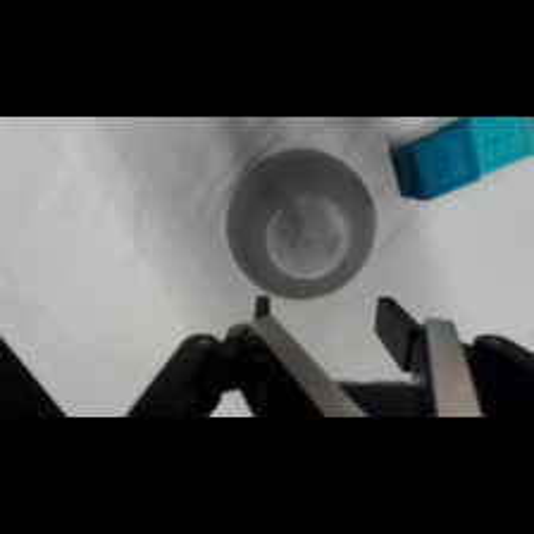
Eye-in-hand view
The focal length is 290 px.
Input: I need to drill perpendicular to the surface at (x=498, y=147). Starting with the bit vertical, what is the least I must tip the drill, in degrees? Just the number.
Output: 4
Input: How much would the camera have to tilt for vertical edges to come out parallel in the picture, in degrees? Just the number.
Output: 73
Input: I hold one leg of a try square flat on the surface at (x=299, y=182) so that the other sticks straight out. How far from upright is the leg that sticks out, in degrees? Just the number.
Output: 43
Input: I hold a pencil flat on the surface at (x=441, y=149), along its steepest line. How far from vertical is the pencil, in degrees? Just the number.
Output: 88
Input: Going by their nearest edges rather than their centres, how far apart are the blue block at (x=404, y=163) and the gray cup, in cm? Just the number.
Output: 4
